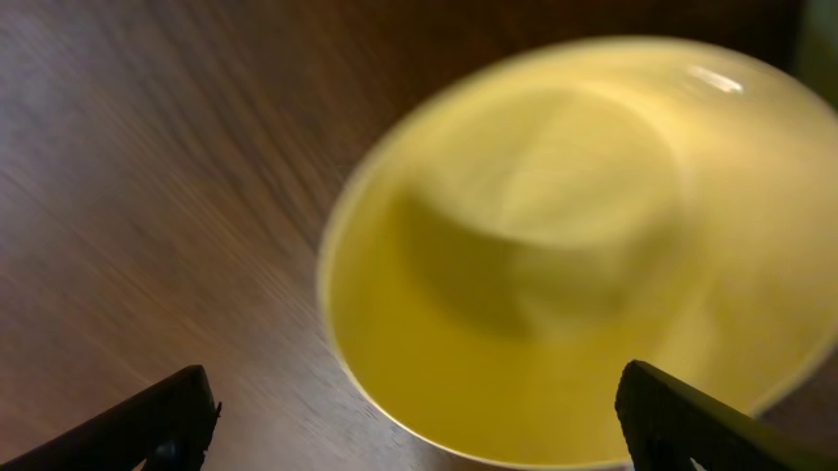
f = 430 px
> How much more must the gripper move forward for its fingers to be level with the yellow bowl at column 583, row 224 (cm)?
5.5 cm.
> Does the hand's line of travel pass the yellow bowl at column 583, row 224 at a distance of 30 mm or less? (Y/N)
N.
